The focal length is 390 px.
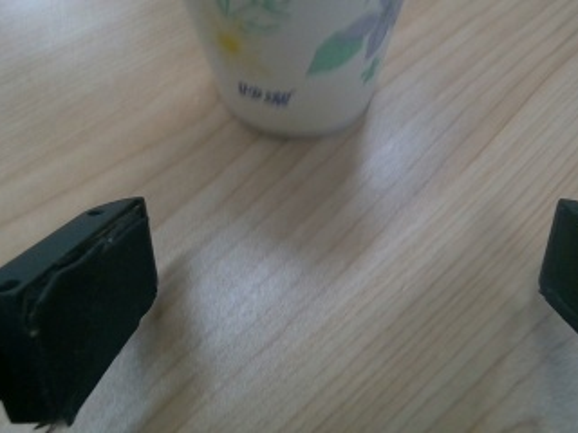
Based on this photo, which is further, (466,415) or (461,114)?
(461,114)

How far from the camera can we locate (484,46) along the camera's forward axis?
0.14 m

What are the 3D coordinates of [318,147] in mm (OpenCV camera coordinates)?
(10, -22, 122)

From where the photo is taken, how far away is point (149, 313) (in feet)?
0.34

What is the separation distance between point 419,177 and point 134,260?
3.20 inches

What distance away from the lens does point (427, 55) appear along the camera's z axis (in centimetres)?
13.9

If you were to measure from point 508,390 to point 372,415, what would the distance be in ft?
0.11

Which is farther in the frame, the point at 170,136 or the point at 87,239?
the point at 170,136

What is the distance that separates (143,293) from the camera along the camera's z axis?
85mm

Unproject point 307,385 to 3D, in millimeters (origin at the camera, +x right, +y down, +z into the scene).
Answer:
(5, 40, 92)

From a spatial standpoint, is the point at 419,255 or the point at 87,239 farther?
the point at 419,255

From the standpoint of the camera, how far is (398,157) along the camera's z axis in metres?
0.12

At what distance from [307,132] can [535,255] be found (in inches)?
2.95

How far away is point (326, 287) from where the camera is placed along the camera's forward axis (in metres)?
0.10

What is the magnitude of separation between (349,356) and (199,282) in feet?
0.14

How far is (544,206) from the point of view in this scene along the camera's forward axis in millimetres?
110

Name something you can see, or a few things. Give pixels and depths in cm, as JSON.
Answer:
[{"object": "flower-printed cup", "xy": [297, 62], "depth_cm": 9.2}]

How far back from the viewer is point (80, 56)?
143 millimetres
